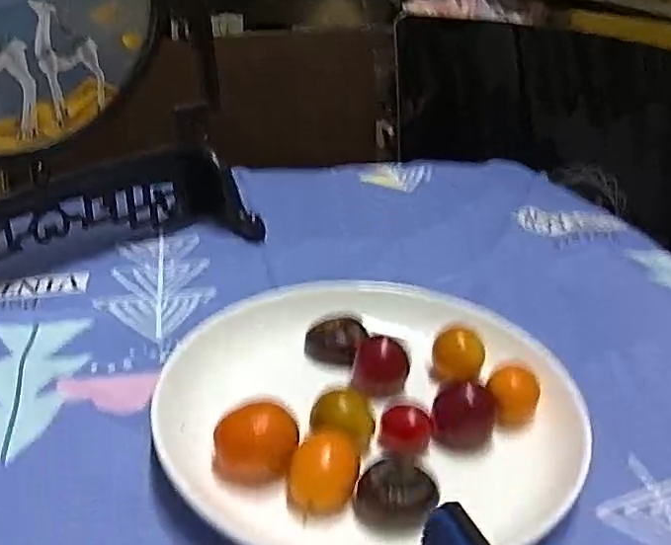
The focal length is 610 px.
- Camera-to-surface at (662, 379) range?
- ~16 in
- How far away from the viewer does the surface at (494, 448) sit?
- ~13 in
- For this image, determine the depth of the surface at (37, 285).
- ~20 in
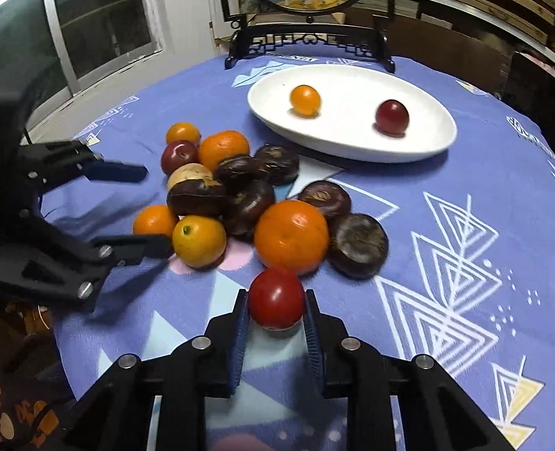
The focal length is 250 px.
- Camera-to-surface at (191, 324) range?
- ~5 in
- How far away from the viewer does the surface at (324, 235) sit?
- ~5 in
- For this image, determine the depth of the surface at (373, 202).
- ~7 in
